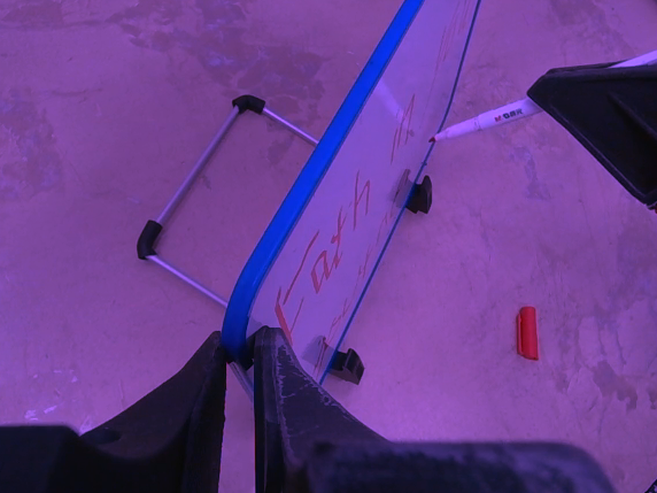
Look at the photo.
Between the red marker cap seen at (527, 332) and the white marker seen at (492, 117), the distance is 19 cm.
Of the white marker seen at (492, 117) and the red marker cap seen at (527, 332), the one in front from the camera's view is the white marker.
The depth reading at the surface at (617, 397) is 43 cm.
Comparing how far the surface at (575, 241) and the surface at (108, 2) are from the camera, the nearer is the surface at (108, 2).
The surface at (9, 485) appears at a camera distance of 3 cm.
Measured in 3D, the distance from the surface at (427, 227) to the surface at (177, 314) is 21 cm.
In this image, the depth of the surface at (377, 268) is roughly 38 cm.
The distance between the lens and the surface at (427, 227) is 41 cm.
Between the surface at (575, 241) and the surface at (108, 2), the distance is 44 cm.
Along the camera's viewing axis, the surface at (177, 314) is 31 cm out.
